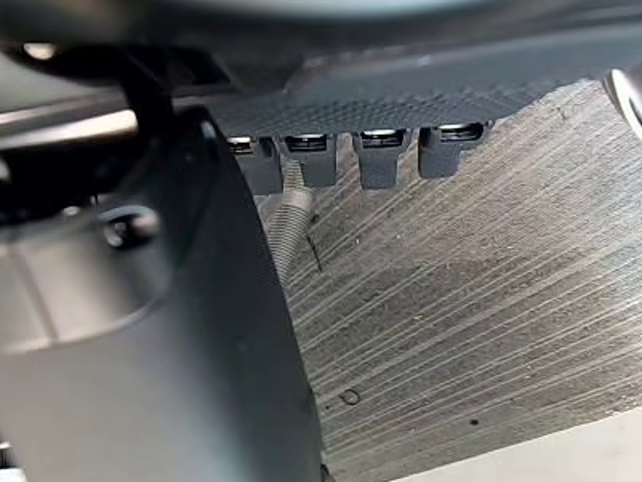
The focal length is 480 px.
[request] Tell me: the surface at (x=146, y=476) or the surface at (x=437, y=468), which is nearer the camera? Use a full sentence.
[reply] Out of the surface at (x=146, y=476) and the surface at (x=437, y=468), closest to the camera is the surface at (x=146, y=476).
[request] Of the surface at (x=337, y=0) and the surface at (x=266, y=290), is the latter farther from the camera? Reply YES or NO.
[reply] YES
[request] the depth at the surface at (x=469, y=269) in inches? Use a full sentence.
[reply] The distance from the camera to the surface at (x=469, y=269) comes out to 27 in.
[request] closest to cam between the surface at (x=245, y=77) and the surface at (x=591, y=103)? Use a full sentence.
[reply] Between the surface at (x=245, y=77) and the surface at (x=591, y=103), the one more in the foreground is the surface at (x=245, y=77).
